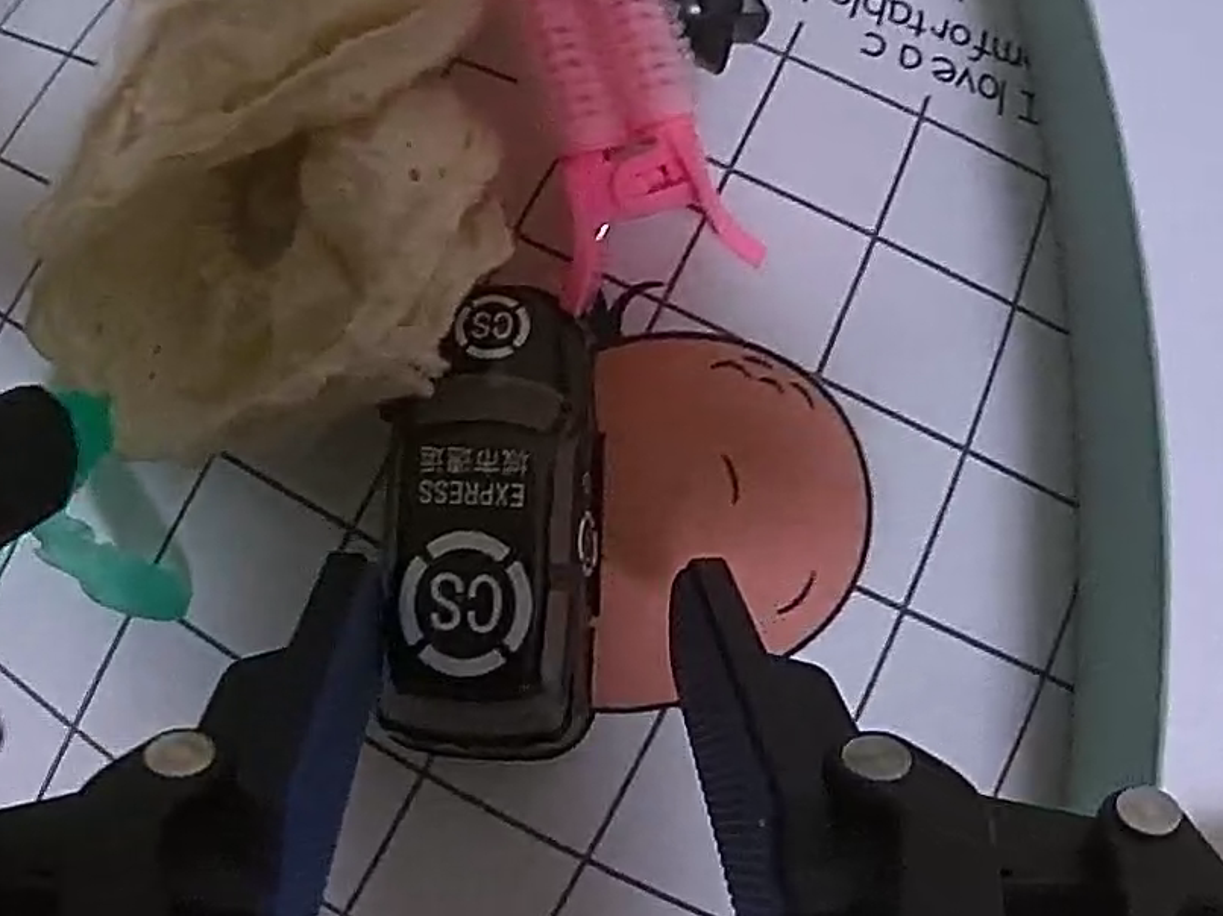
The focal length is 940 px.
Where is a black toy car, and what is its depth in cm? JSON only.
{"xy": [495, 554], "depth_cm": 11.9}
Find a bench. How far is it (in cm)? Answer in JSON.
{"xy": [880, 205], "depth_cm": 16.0}
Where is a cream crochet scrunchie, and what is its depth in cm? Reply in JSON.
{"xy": [272, 205], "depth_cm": 14.4}
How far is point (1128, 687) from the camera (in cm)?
10.9
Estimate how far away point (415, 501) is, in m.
0.122
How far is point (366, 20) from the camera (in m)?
0.139
